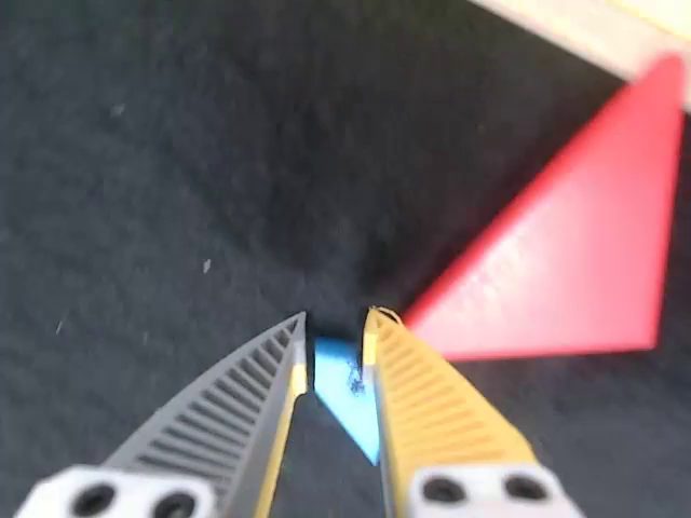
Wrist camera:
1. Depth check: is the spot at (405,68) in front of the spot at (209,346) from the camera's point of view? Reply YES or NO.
YES
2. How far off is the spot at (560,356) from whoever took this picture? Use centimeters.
It's about 13.6 cm away.
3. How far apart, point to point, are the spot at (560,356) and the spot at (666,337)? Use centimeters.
That's roughly 2.7 cm.
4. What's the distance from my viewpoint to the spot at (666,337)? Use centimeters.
13.0 cm.
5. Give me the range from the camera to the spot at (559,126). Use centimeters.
About 11.3 cm.
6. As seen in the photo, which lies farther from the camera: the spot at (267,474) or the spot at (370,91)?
The spot at (370,91) is the more distant one.
